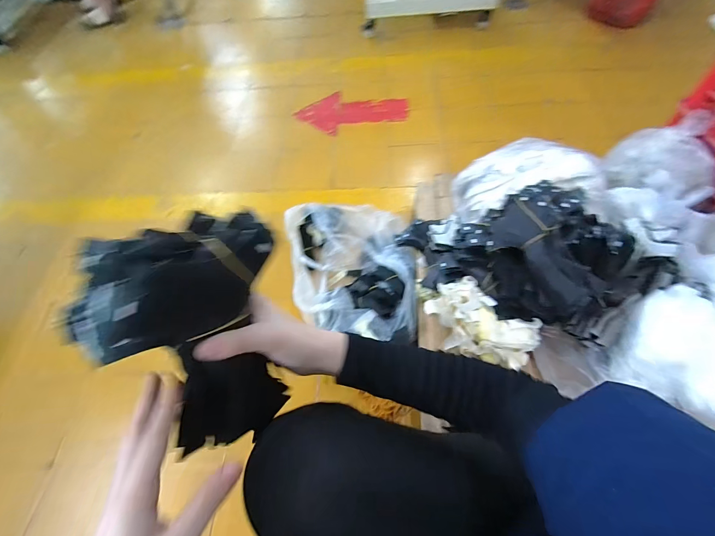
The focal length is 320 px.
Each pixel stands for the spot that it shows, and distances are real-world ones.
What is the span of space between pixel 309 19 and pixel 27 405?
5.960 ft

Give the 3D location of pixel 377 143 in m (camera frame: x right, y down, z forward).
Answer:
(0.069, -0.435, 1.120)

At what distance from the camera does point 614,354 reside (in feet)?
1.88

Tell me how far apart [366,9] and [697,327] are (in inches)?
64.06

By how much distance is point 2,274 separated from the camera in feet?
3.02

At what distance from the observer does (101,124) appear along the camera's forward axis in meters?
1.21

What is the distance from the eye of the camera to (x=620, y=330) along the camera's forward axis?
23.53 inches

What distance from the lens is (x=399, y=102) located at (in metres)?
1.20

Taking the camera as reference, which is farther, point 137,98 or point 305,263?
point 137,98

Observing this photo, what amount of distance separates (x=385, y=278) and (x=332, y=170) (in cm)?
48.7

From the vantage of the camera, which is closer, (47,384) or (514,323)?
(514,323)

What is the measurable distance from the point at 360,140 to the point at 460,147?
1.120ft

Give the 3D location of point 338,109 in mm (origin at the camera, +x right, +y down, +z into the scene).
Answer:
(-71, -594, 1207)

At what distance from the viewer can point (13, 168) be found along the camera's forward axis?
1059 mm

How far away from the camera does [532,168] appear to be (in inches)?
28.54

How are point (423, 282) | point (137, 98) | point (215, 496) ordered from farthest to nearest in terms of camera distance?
point (137, 98) → point (423, 282) → point (215, 496)

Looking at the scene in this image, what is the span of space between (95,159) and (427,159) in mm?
1137

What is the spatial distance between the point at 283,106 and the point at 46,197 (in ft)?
2.82

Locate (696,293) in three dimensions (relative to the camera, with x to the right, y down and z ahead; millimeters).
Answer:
(565, 42, 537)

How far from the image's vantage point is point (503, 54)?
4.739ft

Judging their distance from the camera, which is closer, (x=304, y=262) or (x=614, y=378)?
(x=614, y=378)

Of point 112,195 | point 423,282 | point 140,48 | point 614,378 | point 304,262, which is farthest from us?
point 140,48

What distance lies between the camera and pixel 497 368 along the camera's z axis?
0.34 meters
